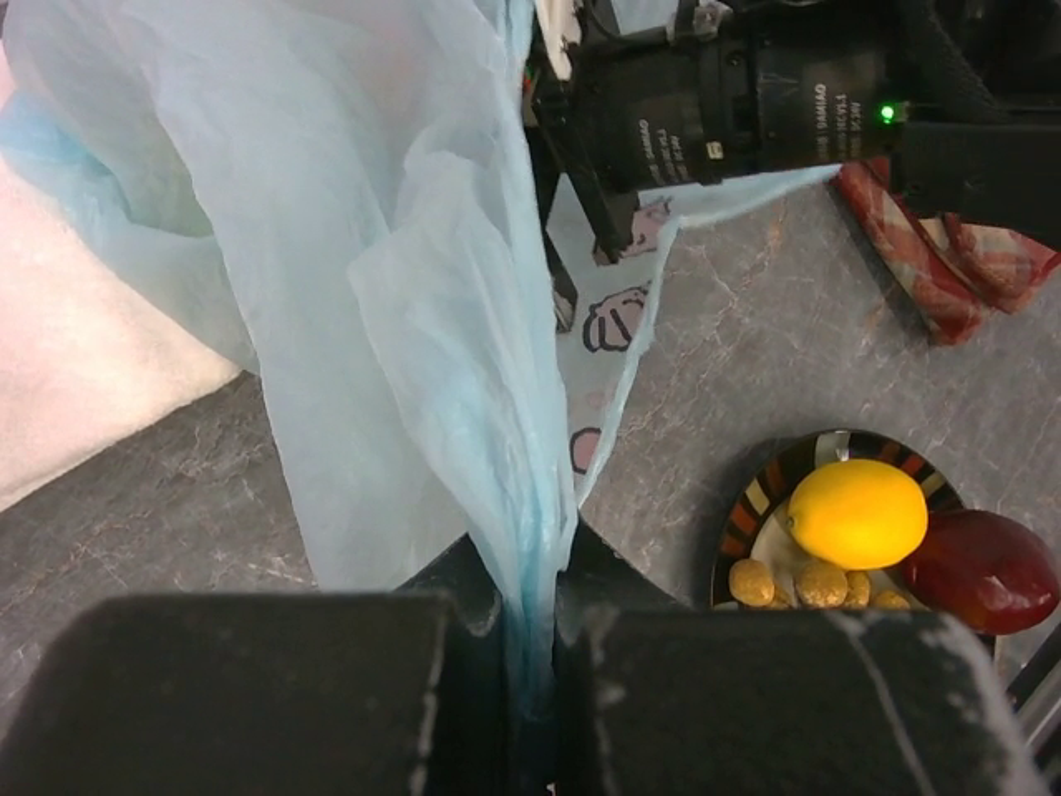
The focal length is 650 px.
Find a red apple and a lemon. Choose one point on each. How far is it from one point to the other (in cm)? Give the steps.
Red apple: pixel (982, 567), depth ≈ 38.5 cm
Lemon: pixel (856, 513), depth ≈ 37.4 cm
Offset in the image plane ≈ 8.9 cm
Depth offset = 38.5 − 37.4 = 1.1 cm
Distance = √(offset in the image plane² + depth offset²) = √(8.9² + 1.1²) = 9.0 cm
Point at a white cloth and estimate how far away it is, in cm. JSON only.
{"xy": [96, 365], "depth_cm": 29.5}
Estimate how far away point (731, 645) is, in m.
0.034
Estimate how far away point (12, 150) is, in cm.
28.7
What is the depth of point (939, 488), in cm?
44.3
